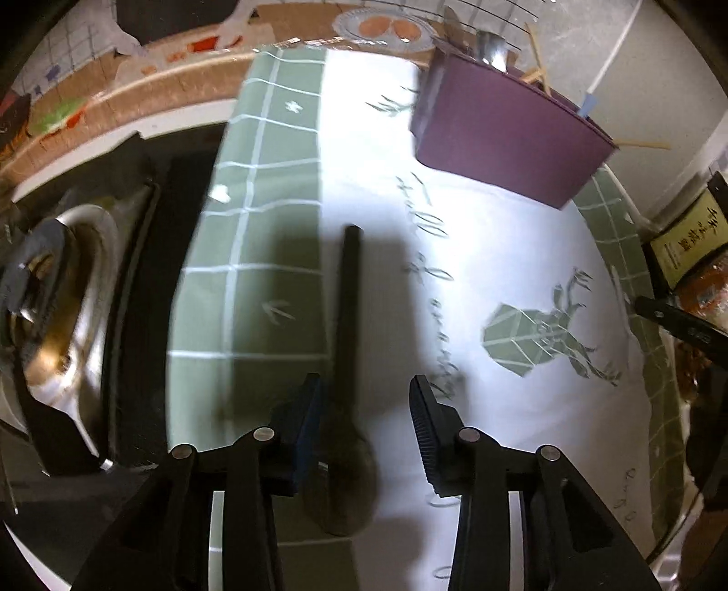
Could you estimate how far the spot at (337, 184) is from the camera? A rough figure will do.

Approx. 179 millimeters

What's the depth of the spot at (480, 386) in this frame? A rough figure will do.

Approx. 143 millimeters

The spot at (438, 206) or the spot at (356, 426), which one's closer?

The spot at (356, 426)

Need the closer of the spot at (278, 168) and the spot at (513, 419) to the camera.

The spot at (513, 419)

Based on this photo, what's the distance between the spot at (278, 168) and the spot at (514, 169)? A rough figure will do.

Approx. 196 millimeters

